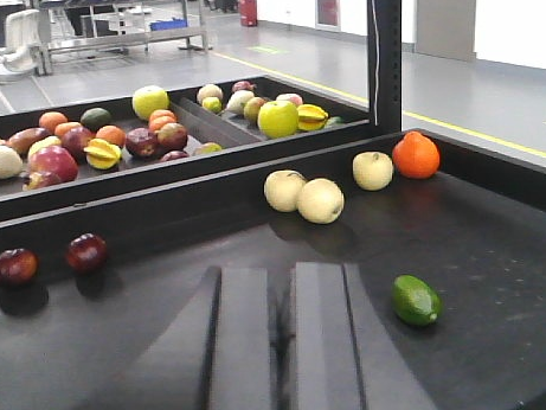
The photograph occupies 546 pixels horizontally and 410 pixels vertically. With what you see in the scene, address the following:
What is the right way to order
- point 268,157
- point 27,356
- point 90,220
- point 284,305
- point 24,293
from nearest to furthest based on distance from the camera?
point 284,305 < point 27,356 < point 24,293 < point 90,220 < point 268,157

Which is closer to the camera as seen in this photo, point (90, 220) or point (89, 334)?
point (89, 334)

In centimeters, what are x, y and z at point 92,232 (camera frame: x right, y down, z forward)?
(-31.5, 4.8, 104.0)

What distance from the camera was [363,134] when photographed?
1360mm

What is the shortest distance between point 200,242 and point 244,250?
8.8cm

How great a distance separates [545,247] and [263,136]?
0.802 metres

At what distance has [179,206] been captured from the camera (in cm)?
110.0

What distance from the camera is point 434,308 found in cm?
73.1

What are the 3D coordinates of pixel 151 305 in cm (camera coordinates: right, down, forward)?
(-17.2, 14.0, 84.5)

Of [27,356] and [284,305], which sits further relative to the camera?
[27,356]

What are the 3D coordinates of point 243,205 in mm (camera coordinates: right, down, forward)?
(-58, 1, 1155)

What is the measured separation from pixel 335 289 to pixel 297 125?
141.7 cm

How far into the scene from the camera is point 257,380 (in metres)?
0.089

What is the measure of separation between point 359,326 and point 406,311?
67.2 centimetres

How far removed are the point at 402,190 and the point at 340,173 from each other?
0.453 feet

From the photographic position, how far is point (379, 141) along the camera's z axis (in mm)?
1255

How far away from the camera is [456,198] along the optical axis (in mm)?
1109

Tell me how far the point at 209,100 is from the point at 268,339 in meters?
1.740

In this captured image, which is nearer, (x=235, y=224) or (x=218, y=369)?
(x=218, y=369)

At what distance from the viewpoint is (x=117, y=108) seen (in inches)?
70.22

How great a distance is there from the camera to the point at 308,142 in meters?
1.310

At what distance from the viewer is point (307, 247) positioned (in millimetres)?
974

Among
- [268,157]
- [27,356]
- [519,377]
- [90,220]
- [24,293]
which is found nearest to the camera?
[519,377]
